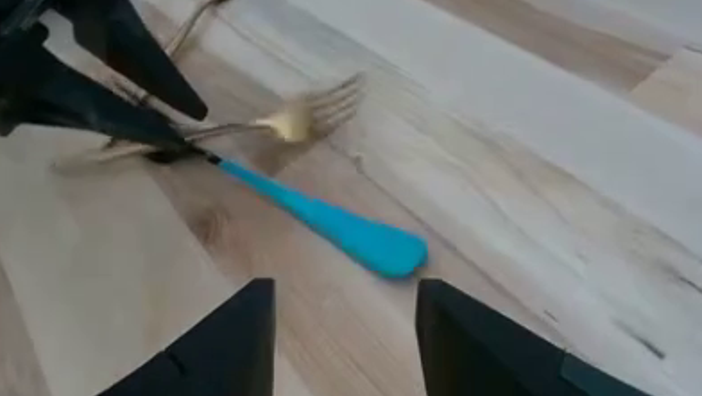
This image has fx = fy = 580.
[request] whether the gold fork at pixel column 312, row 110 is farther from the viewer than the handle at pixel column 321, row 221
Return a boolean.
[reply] True
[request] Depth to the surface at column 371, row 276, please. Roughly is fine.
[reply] 23 centimetres.
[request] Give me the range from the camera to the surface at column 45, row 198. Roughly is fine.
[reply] 30 centimetres.
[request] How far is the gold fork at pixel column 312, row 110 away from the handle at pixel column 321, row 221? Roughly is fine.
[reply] 7 centimetres.
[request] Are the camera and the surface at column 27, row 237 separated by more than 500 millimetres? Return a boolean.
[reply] False
